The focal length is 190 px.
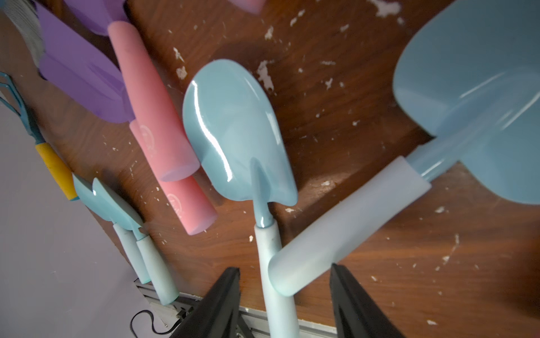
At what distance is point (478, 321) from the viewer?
104 millimetres

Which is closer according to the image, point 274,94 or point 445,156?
point 445,156

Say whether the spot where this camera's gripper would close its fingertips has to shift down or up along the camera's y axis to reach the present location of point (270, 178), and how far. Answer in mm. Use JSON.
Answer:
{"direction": "up", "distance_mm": 45}

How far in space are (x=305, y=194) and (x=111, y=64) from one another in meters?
0.192

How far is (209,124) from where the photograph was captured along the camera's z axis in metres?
0.121

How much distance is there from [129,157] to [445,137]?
30.4cm

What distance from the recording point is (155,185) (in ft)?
0.779

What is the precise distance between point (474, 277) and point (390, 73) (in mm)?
104

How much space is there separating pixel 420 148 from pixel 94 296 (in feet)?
2.323

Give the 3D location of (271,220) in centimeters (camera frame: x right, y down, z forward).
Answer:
(-0.3, 3.3, 13.3)

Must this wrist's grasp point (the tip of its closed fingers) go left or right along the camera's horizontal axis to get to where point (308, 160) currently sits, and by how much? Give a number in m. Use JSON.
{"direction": "right", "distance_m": 0.019}

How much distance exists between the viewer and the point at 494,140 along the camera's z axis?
0.069 m

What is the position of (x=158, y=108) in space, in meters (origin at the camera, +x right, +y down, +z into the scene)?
(-0.079, -0.039, 0.128)

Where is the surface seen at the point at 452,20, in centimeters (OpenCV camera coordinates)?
(6.0, -4.7, 6.4)

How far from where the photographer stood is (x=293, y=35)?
0.313 ft

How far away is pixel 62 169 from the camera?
35.0 cm

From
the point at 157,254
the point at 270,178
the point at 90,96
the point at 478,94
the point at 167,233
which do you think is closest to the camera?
the point at 478,94

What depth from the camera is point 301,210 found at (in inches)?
5.32

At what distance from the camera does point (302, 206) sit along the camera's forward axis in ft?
0.437

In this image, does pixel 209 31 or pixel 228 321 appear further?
pixel 209 31

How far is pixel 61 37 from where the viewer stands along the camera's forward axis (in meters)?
0.160

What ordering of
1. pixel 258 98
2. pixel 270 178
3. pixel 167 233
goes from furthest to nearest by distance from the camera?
1. pixel 167 233
2. pixel 270 178
3. pixel 258 98

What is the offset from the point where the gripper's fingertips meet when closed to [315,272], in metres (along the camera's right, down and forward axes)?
(0.020, 0.000, 0.005)

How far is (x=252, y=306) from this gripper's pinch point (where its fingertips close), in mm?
168

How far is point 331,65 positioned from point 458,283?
0.126 meters

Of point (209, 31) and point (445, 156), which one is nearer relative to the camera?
point (445, 156)

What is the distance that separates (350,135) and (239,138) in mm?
64
